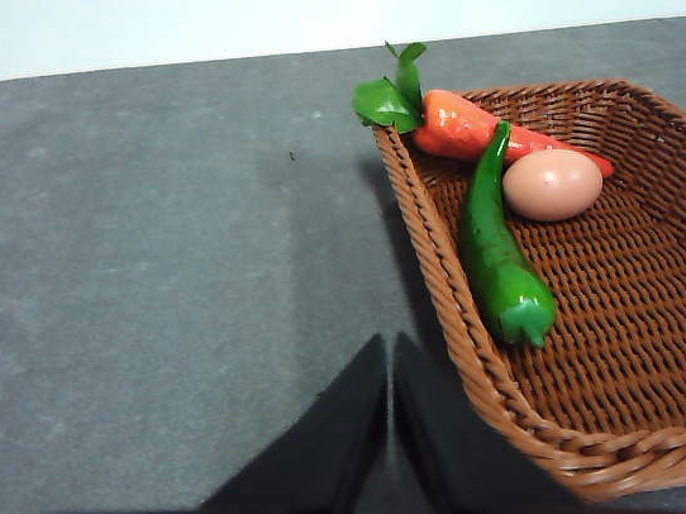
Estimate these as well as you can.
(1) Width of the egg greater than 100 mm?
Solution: No.
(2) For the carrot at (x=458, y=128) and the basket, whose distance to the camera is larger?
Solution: The carrot.
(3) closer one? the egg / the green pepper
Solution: The green pepper.
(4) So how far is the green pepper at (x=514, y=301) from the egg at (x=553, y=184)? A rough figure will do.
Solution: Approximately 109 mm.
